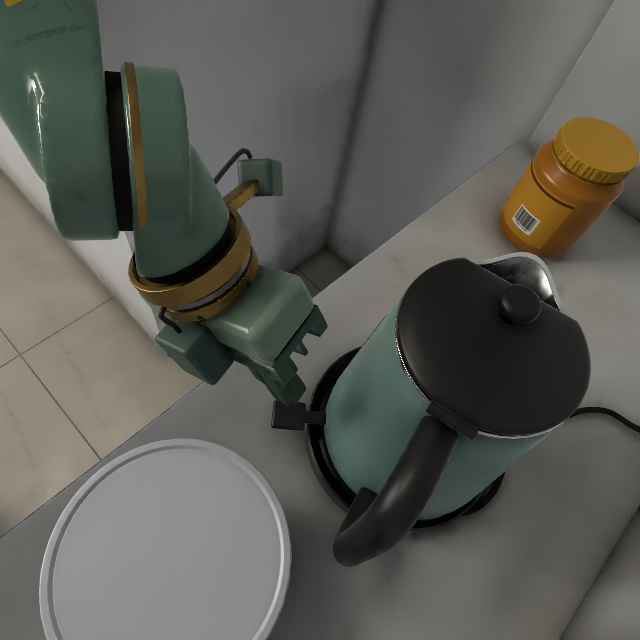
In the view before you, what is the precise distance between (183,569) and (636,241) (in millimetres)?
668

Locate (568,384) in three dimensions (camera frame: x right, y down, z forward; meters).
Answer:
(0.140, 0.036, 0.275)

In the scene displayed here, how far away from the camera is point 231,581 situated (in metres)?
0.301

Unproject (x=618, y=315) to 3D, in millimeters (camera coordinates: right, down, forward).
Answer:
(359, -5, 586)

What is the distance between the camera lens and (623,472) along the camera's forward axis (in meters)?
0.488

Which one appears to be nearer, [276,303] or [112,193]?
[112,193]

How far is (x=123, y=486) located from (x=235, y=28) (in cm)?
57.7

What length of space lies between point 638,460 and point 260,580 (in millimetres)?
411

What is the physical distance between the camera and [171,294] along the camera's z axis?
248 mm

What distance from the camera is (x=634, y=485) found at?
19.02 inches

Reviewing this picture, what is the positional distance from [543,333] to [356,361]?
0.137 m

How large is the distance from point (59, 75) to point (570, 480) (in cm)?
51.7

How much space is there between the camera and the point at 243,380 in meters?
0.487

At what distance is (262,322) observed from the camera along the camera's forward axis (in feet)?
0.837

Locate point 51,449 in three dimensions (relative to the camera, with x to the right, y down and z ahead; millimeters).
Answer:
(-555, 268, 1007)

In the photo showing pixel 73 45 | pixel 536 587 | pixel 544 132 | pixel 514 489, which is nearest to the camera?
pixel 73 45

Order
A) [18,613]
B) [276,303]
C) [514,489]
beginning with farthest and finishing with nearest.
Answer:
1. [514,489]
2. [18,613]
3. [276,303]

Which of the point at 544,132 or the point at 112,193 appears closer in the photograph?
the point at 112,193

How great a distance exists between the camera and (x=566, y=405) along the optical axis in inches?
10.66

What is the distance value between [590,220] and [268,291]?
0.450 m

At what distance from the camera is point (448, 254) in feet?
1.967

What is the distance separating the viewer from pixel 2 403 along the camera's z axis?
3.412ft

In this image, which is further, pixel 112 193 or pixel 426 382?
pixel 426 382
